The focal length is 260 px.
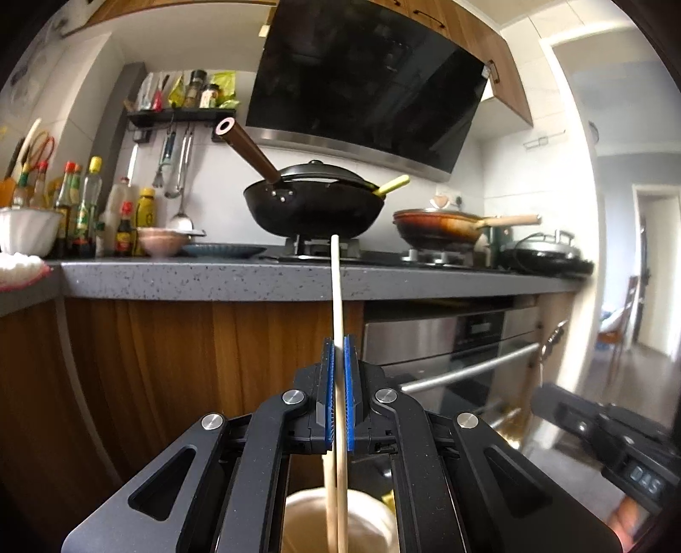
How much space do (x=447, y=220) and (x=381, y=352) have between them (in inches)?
19.00

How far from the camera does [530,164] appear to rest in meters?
0.951

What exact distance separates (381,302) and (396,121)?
30.17 inches

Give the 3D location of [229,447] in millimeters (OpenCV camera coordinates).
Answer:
(-33, 49, 61)

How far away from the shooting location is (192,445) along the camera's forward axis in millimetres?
53

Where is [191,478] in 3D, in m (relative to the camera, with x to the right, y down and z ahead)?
(-0.036, 0.048, 0.042)

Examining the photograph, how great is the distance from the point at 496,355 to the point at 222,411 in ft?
1.989

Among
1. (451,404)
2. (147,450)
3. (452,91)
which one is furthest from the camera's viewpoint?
(452,91)

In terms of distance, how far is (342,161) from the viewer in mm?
951

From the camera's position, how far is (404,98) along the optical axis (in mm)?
789

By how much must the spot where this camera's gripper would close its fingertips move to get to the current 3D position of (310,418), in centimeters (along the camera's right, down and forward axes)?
(-0.9, 0.8, -5.7)

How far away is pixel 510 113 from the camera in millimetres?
840

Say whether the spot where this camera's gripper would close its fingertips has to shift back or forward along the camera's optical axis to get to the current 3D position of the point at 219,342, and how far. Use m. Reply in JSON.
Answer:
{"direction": "forward", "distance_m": 0.185}

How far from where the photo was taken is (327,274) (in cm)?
33.5

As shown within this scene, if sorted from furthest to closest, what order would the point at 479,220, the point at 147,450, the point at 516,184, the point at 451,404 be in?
the point at 516,184, the point at 479,220, the point at 451,404, the point at 147,450

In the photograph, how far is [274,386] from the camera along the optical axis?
13.82 inches

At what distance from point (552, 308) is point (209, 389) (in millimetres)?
981

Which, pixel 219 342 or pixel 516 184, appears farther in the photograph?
pixel 516 184

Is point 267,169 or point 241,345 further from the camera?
point 267,169

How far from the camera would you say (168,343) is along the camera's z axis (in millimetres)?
288

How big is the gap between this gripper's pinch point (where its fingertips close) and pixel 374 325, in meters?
0.280

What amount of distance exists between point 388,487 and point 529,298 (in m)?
0.642

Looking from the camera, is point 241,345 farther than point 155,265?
Yes

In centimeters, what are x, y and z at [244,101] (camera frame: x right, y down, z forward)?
(-34.0, -63.8, 72.5)

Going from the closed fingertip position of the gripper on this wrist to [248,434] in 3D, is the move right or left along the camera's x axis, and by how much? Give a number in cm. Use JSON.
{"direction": "left", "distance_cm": 2.5}

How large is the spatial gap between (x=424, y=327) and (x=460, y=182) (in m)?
1.064

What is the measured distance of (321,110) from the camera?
0.766 m
